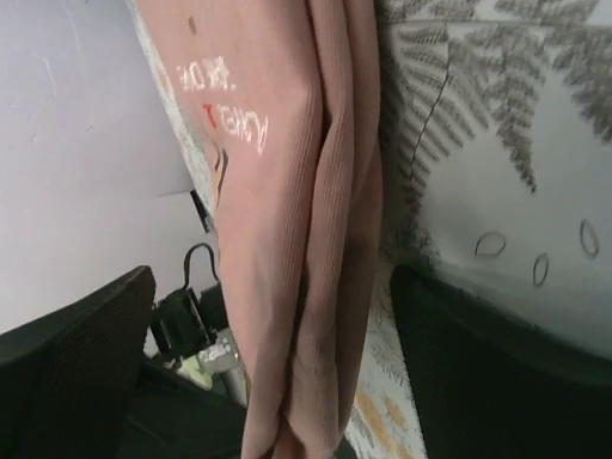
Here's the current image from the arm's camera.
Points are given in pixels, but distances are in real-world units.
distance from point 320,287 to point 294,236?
0.6 inches
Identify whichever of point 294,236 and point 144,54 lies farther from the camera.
point 144,54
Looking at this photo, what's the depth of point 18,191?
28.5 inches
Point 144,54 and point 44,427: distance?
29.4 inches
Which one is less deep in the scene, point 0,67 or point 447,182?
point 447,182
